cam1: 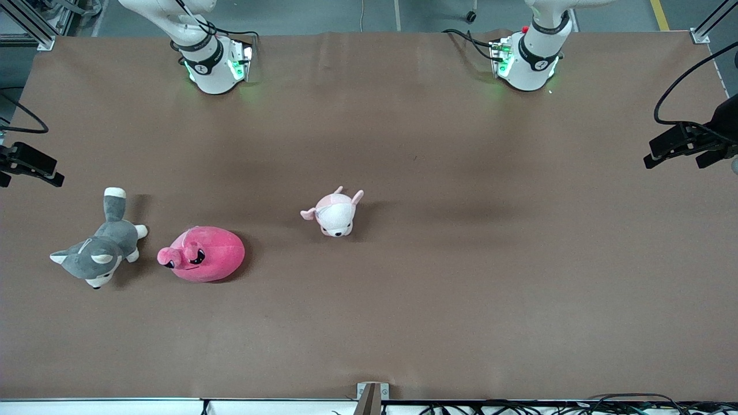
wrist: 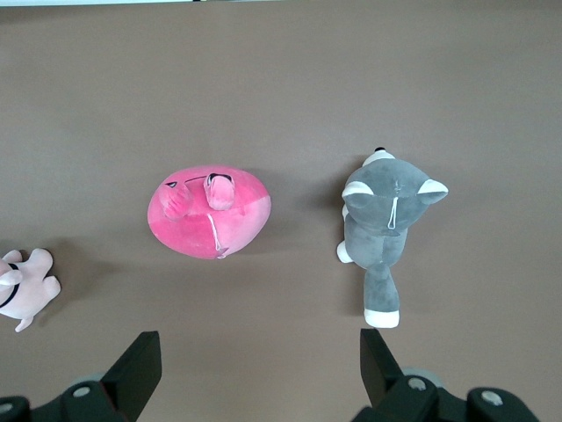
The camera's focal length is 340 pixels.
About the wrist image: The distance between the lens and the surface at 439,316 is 620 mm.
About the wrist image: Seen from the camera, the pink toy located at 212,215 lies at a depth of 469 mm.
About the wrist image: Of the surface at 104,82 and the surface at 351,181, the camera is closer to the surface at 351,181.
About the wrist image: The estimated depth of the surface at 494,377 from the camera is 627 mm.
